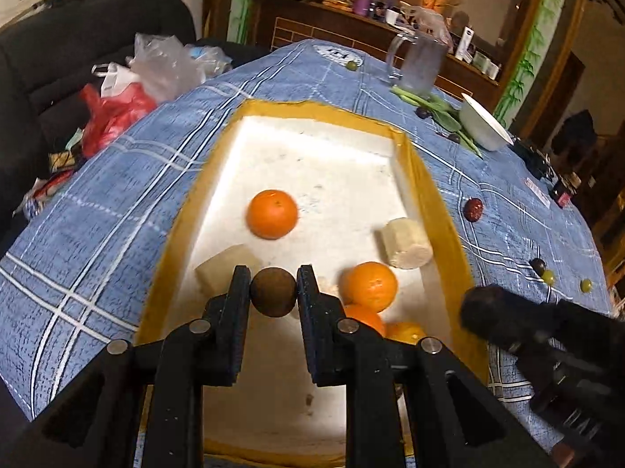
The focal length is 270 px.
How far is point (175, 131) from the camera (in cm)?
25.0
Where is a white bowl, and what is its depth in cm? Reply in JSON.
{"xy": [484, 122], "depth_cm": 37.1}
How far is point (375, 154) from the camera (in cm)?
29.0
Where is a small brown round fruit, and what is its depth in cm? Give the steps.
Pixel: (273, 291)
Edge pixels: (273, 267), (273, 318)
Apparent span = 318 - 267 = 51 px
Physical span ≈ 2.2 cm
Depth = focal length × physical span / apparent span = 270 × 2.2 / 51 = 11.6 cm
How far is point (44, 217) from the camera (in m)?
0.16
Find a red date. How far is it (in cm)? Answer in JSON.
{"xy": [473, 209], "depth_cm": 25.4}
